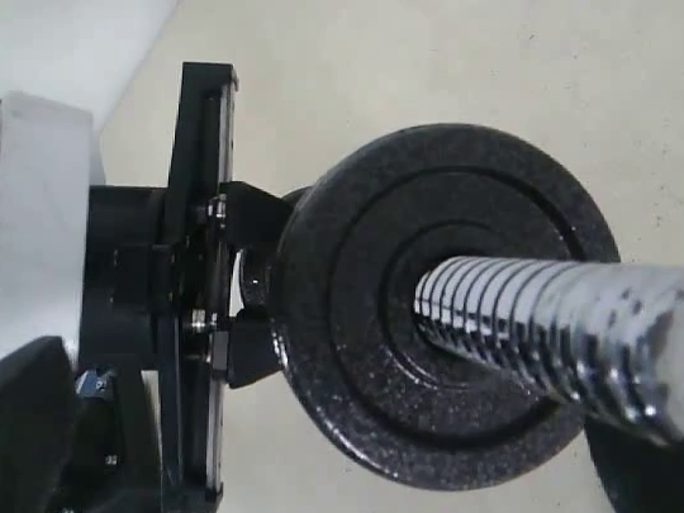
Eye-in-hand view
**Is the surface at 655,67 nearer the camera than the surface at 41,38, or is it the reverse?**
the surface at 655,67

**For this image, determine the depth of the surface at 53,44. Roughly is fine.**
approximately 75 cm

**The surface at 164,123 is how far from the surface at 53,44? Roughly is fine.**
approximately 19 cm

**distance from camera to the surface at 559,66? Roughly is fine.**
approximately 33 cm

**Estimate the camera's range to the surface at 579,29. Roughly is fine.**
approximately 33 cm

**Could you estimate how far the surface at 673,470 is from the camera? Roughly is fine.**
approximately 10 cm

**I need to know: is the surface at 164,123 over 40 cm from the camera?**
yes

